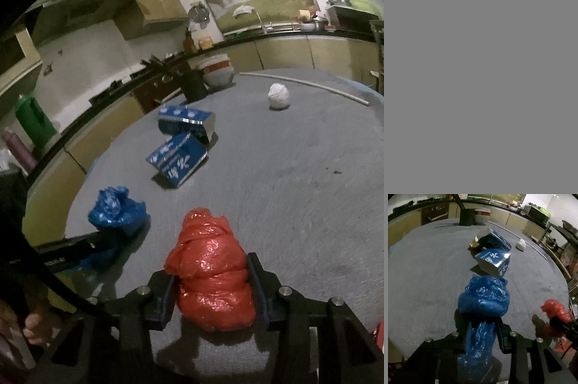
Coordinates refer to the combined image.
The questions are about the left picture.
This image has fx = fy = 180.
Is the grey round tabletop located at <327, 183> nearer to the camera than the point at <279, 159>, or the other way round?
The grey round tabletop located at <327, 183>.
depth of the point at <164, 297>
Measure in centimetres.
7.8 centimetres.
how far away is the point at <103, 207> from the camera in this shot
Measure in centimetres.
19.1 centimetres.
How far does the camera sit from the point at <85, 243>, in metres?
0.150 metres.
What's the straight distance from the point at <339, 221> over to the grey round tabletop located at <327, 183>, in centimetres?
4.7 centimetres.
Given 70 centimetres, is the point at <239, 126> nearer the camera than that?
Yep.
